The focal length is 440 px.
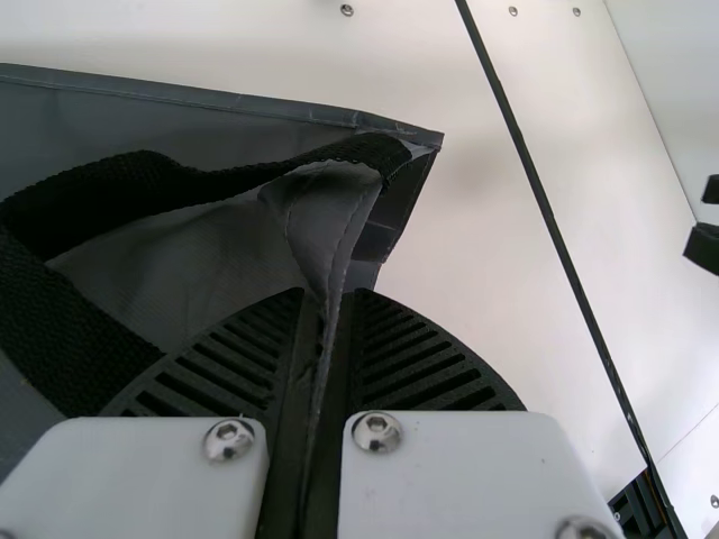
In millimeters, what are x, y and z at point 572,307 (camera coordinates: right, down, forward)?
(240, 50, 491)

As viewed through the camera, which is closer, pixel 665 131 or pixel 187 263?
pixel 187 263

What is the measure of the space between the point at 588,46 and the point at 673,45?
11.0 cm

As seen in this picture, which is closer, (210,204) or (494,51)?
(210,204)

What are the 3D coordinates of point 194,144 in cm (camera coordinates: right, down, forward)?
(-11.7, -8.4, 31.0)

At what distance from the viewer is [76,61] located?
0.320 m

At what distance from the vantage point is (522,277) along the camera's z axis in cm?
46.7

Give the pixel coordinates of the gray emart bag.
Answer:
(326, 225)

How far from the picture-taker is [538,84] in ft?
1.785

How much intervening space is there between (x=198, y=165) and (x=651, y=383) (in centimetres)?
55.6

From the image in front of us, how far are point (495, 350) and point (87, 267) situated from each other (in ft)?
1.160

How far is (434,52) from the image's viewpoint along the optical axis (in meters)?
0.477

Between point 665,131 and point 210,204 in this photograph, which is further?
point 665,131

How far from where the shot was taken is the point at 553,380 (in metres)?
0.456

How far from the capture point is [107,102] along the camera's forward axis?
285 mm

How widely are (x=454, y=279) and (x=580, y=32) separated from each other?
0.440 metres

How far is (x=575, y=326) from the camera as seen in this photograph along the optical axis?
48.7cm

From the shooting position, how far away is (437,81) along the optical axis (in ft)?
1.544
